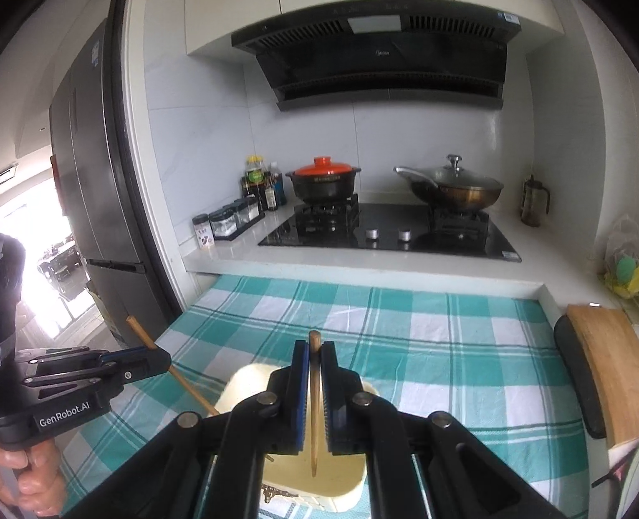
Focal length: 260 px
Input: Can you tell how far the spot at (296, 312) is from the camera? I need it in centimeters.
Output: That's 54.9 cm.
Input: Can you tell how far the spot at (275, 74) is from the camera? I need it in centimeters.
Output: That's 78.4 cm.
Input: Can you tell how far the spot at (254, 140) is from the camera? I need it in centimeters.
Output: That's 110.9 cm.
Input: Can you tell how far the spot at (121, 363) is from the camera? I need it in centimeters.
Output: That's 11.9 cm.
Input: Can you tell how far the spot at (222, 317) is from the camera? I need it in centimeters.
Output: That's 55.8 cm.
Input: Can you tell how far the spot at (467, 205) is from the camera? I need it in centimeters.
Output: That's 61.2 cm.
